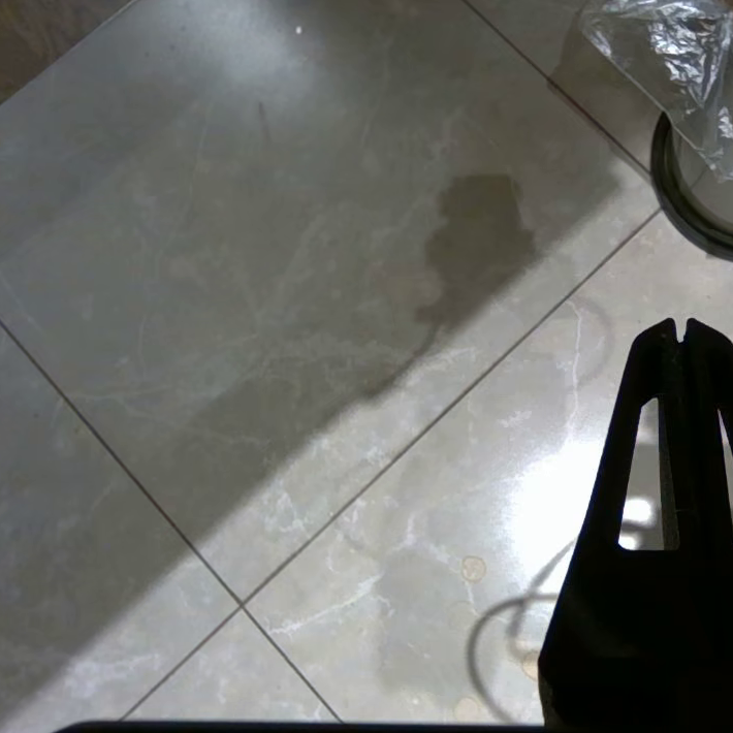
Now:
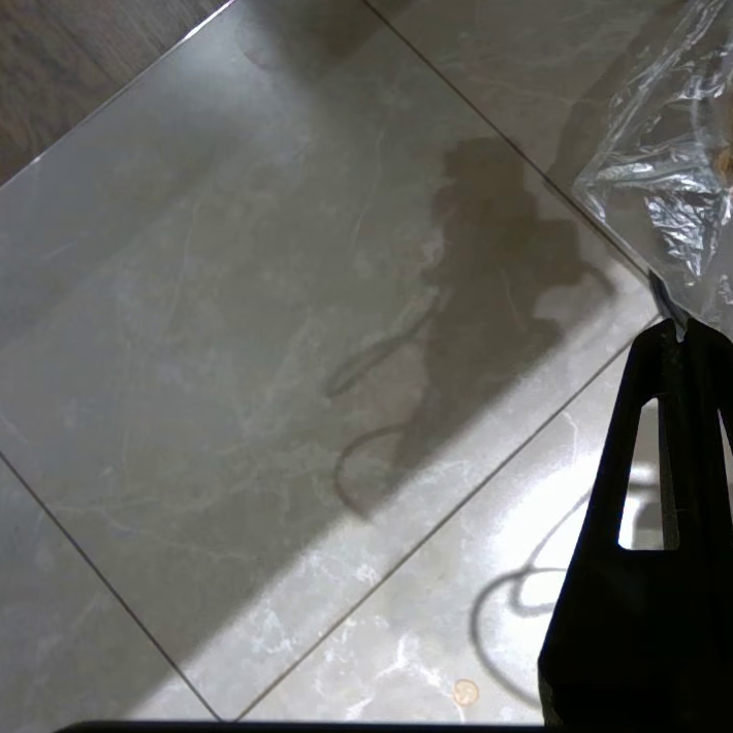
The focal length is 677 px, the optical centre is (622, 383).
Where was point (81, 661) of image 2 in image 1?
[99, 539]
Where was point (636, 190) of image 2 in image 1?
[639, 21]
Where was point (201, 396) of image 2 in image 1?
[215, 289]
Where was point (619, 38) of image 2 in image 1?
out of view
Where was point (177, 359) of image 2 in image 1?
[190, 254]
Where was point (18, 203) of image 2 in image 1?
[33, 107]
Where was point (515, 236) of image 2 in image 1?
[520, 136]
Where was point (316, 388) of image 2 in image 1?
[327, 280]
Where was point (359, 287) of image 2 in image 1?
[368, 185]
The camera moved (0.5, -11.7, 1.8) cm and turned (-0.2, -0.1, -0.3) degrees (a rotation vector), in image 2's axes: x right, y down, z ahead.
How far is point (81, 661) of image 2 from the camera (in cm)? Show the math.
Same point in image 1: (99, 539)
Lens distortion: small
Corrected for the turn = (99, 539) rotated by (0.2, 0.1, 0.3) degrees = (100, 534)
Parallax in y = 534 − 661 = -127 px
Pixels from centre = 534 − 383 = 151 px
Depth = (focal length × move down − pixels from centre × move ahead) / parallax = (677 × (-11.7) − 151 × 1.8) / (-127) = (-7920.9 − 271.8) / (-127) = -8192.7 / (-127) = 64.5 cm
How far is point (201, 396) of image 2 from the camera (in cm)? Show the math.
Same point in image 1: (215, 289)
Lens distortion: small
Corrected for the turn = (215, 289) rotated by (0.2, 0.1, 0.3) degrees = (217, 285)
Parallax in y = 285 − 396 = -111 px
Pixels from centre = 285 − 383 = -98 px
Depth = (focal length × move down − pixels from centre × move ahead) / parallax = (677 × (-11.7) − (-98) × 1.8) / (-111) = (-7920.9 − (-176.4)) / (-111) = -7744.5 / (-111) = 69.8 cm
